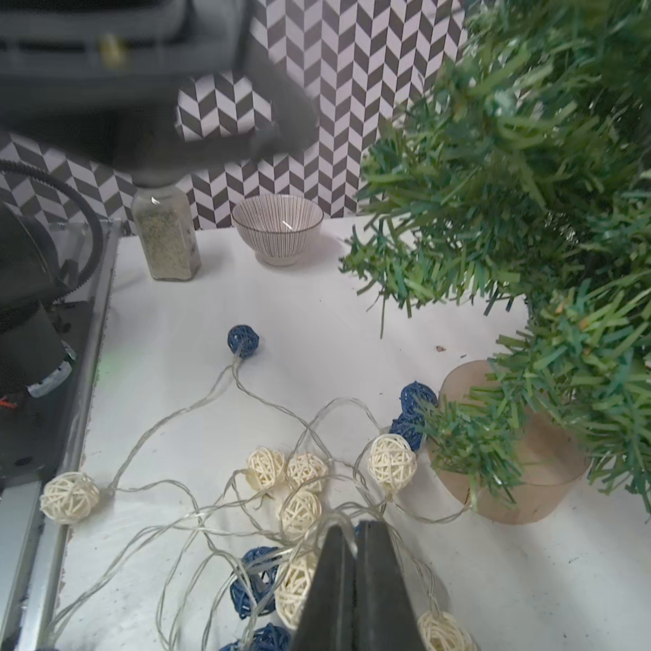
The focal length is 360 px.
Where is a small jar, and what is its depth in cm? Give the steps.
Pixel: (161, 215)
Edge pixels: (140, 239), (193, 228)
Size in the image = √((193 − 140)² + (239 − 228)²) = 54 px
Real size ≈ 6.0 cm
Depth = focal length × real size / size in the image = 360 × 6.0 / 54 = 40.0 cm
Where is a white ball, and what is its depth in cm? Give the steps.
Pixel: (67, 498)
Edge pixels: (53, 477), (83, 517)
Size in the image = √((83 − 53)² + (517 − 477)²) = 50 px
Real size ≈ 3.1 cm
Depth = focal length × real size / size in the image = 360 × 3.1 / 50 = 22.3 cm
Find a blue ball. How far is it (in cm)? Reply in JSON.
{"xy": [244, 340], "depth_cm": 35.2}
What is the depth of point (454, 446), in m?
0.18
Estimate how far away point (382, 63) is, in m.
0.56
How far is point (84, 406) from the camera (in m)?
0.29
